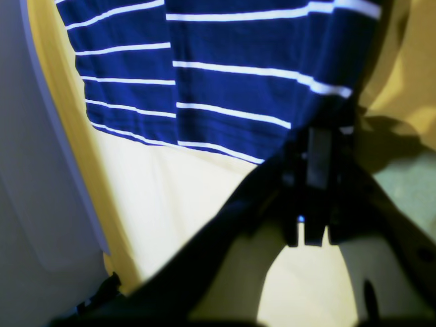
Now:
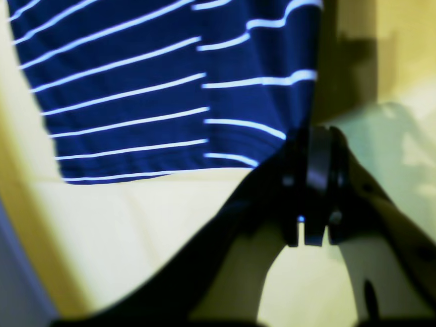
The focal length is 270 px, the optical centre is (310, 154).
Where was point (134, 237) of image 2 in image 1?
[166, 201]
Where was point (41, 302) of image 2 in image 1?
[94, 219]
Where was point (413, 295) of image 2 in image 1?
on the gripper
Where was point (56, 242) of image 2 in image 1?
[106, 176]
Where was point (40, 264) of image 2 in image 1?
[95, 188]
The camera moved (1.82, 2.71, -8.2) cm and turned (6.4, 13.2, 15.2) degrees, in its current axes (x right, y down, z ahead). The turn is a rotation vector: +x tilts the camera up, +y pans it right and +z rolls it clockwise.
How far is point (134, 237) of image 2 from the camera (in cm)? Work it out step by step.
In image 1: (166, 201)
Lens distortion: small
Corrected for the turn = (166, 201) rotated by (-6.4, -13.2, -15.2) degrees = (93, 297)
Shift in y = 297 - 237 = 60 px
Pixels from centre = 297 - 154 = 143 px
Depth = (focal length * move down - pixels from centre * move ahead) / shift = (270 * 2.71 - 143 * (-8.2)) / 60 = (731.7 - (-1172.6)) / 60 = 1904.3 / 60 = 31.7 cm
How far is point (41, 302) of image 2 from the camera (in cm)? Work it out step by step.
In image 1: (94, 219)
Lens distortion: too large to triangulate
Depth by eye: about 46.1 cm
